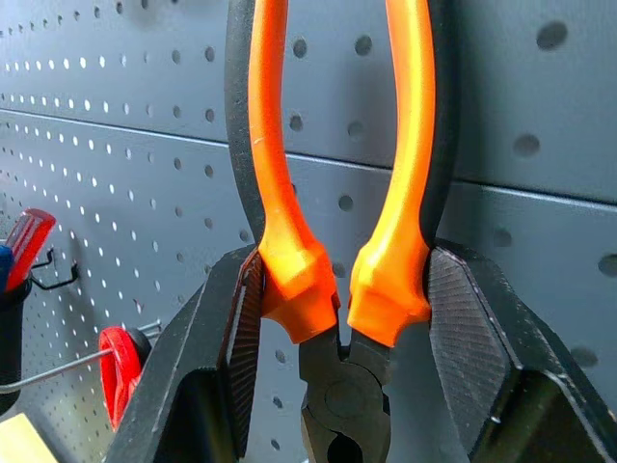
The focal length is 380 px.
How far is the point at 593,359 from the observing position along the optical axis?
9.5 cm

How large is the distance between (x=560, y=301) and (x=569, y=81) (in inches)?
2.09

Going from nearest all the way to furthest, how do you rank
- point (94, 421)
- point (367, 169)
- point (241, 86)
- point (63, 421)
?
point (241, 86)
point (367, 169)
point (94, 421)
point (63, 421)

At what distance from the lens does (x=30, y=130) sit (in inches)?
11.46

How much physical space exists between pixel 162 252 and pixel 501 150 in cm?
17.1

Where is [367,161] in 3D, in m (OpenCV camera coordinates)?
(0.020, -0.022, 0.121)

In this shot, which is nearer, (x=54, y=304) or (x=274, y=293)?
(x=274, y=293)

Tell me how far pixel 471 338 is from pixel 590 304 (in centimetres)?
4.6

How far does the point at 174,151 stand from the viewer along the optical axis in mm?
181

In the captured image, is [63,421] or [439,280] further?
[63,421]

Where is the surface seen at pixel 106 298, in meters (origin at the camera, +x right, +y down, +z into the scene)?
(-0.139, 0.048, 0.263)

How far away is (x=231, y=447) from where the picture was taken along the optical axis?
0.220 feet

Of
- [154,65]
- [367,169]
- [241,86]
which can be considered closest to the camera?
[241,86]

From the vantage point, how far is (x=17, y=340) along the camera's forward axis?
0.919 ft

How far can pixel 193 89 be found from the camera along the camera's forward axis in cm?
16.5

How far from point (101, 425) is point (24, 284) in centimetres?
14.6

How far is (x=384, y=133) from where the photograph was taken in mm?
116

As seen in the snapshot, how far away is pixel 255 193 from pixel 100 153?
0.605ft

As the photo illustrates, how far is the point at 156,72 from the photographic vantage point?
0.586ft

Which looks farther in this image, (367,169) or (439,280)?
(367,169)

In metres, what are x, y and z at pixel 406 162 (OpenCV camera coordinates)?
(0.022, -0.015, 0.083)

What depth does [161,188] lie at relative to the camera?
194 mm

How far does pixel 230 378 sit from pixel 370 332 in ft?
0.12
